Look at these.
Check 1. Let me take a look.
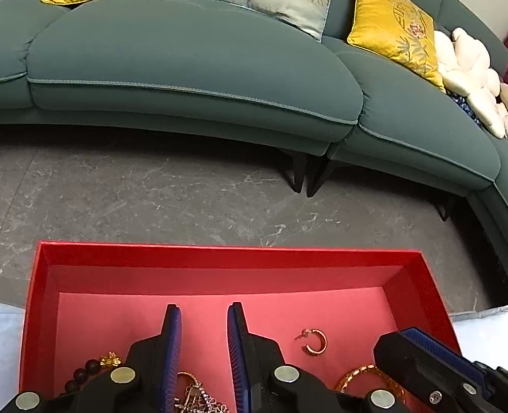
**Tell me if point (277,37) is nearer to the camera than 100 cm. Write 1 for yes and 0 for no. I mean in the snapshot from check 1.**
1

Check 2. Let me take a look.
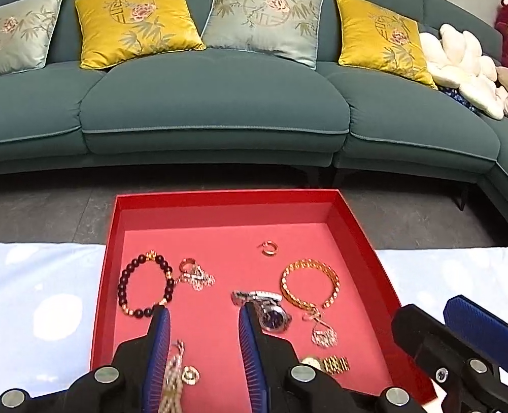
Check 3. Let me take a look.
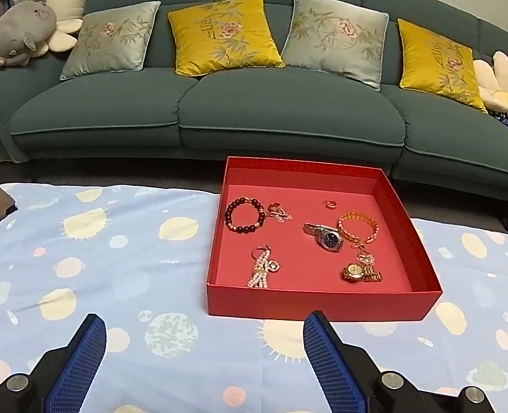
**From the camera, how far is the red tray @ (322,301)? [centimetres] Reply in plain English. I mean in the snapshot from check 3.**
Roughly 27.5 cm from the viewpoint.

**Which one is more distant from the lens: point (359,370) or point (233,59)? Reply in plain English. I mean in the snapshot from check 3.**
Point (233,59), I'd say.

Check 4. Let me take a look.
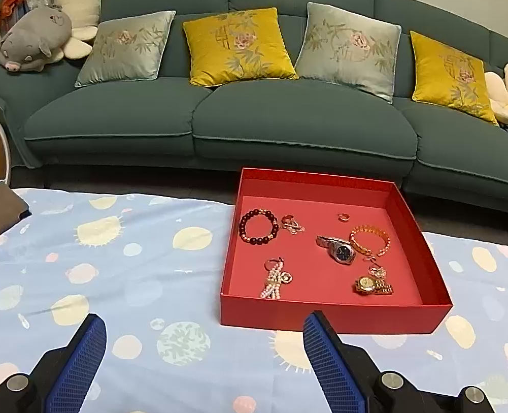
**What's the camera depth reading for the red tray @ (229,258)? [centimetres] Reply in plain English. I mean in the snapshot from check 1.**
I'd say 15.7 cm.

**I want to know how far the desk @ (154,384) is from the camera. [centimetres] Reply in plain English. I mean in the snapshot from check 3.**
Maybe 22.9 cm.

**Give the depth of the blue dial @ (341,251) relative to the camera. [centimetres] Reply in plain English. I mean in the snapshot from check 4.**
It's about 37.8 cm away.

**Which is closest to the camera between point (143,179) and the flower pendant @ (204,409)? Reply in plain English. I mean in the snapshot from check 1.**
The flower pendant @ (204,409) is nearer the lens.

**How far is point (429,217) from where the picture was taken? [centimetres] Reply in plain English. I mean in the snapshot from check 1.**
The camera is 112.0 cm from point (429,217).

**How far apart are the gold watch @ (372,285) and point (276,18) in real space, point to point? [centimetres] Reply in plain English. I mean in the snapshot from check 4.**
My estimate is 129.9 cm.

